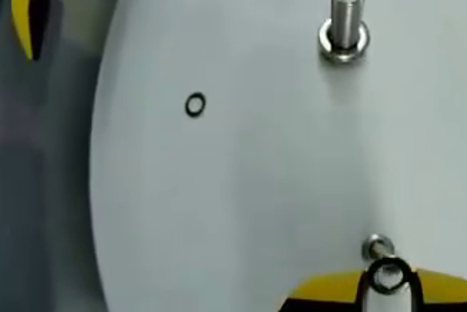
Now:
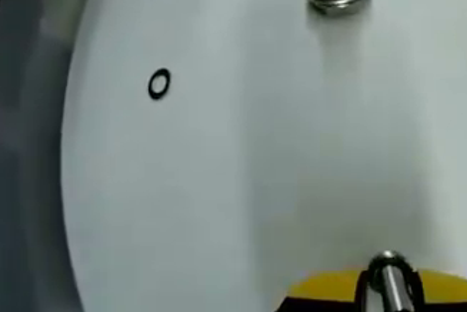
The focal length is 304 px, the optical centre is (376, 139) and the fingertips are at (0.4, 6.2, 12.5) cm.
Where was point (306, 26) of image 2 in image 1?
[318, 69]
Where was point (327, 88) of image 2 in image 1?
[336, 124]
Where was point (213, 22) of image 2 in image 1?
[240, 56]
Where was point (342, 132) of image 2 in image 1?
[346, 156]
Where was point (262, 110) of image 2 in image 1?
[283, 135]
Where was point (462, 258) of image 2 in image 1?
[440, 255]
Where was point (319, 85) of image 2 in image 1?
[329, 121]
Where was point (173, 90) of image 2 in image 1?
[206, 112]
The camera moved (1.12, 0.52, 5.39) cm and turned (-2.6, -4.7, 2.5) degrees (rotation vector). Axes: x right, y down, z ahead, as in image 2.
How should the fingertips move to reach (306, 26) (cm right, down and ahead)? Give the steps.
Same point in image 1: (318, 69)
Lens distortion: small
With the camera's turn undone = (318, 69) rotated by (2.6, 4.7, -2.5) degrees = (340, 57)
Parallax in x = 340 - 306 = 34 px
Pixels from centre = 340 - 376 = -36 px
Depth = (focal length * move right - pixels from centre * move ahead) / parallax = (304 * 1.12 - (-36) * 5.39) / 34 = (340.48 - (-194.04)) / 34 = 534.52 / 34 = 15.7 cm
Right of the camera ≈ -3.9 cm
Down from the camera ≈ -6.2 cm
From the fingertips = (right, down, depth) - fingertips = (-3.9, -6.2, 15.7) - (0.4, 6.2, 12.5) = (-4.3, -12.4, 3.2) cm
If I closed now, would that point be between the fingertips? no
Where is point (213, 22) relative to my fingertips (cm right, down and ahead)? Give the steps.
Same point in image 1: (240, 56)
Lens distortion: too large to triangulate
Estimated depth ≈ 14.9 cm
Right of the camera ≈ -9.5 cm
Down from the camera ≈ -6.8 cm
From the fingertips = (right, down, depth) - fingertips = (-9.5, -6.8, 14.9) - (0.4, 6.2, 12.5) = (-9.9, -13.0, 2.4) cm
If I closed now, would that point be between the fingertips? no
